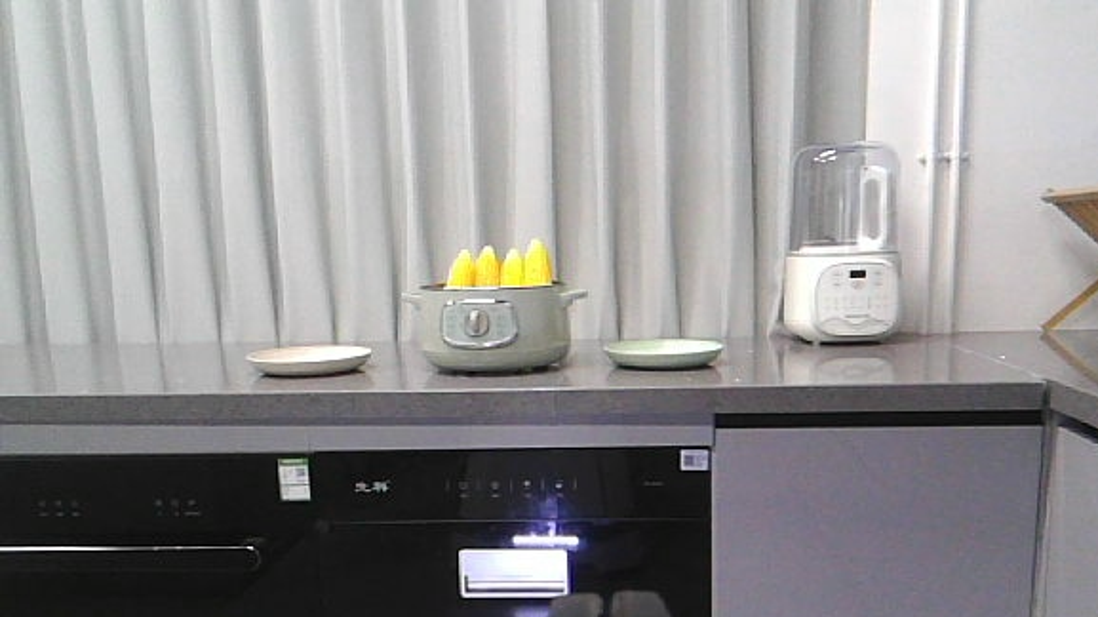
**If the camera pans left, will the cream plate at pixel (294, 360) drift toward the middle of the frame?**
Yes

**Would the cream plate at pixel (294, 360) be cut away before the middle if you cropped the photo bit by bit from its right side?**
No

